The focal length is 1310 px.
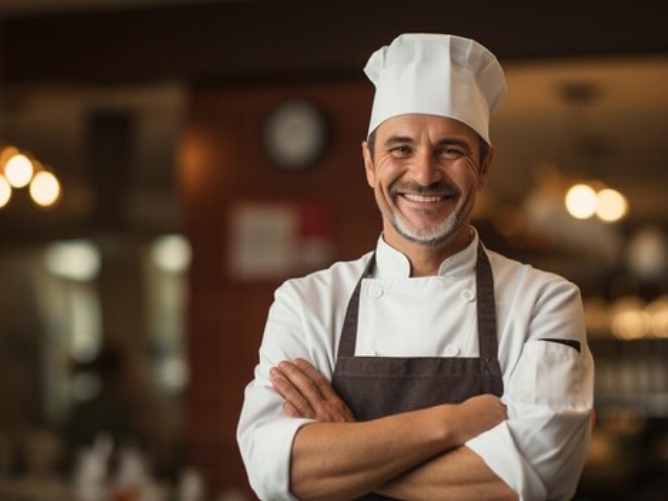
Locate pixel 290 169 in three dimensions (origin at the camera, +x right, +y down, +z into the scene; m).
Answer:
(-0.18, -0.34, 5.51)

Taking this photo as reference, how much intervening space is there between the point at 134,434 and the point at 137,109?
1.83 metres

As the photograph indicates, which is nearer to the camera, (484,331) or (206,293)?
(484,331)

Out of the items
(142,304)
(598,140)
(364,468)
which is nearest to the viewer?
(364,468)

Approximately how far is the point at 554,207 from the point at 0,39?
9.34ft

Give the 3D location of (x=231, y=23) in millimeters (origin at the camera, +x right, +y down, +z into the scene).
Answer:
(-417, -929, 5382)

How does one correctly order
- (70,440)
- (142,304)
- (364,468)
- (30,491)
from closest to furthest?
(364,468) < (30,491) < (70,440) < (142,304)

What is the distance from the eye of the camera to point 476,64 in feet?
6.20

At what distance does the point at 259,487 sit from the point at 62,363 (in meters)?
11.0

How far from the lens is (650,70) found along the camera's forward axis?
6.48m

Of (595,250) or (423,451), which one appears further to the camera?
(595,250)

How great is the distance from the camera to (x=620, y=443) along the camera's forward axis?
7896mm

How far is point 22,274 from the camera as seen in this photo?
12.7 metres

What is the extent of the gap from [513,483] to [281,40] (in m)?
3.82

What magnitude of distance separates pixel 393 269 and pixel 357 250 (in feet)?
11.4

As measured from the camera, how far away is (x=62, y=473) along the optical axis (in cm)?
624

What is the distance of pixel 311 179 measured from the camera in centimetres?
548

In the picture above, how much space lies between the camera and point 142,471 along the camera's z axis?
5.09 meters

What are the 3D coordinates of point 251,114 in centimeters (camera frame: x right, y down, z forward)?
(-35, -58, 559)

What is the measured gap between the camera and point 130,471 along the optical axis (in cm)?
501

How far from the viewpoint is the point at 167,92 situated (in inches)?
277

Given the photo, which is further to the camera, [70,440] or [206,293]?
[70,440]

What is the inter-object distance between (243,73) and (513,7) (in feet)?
3.79
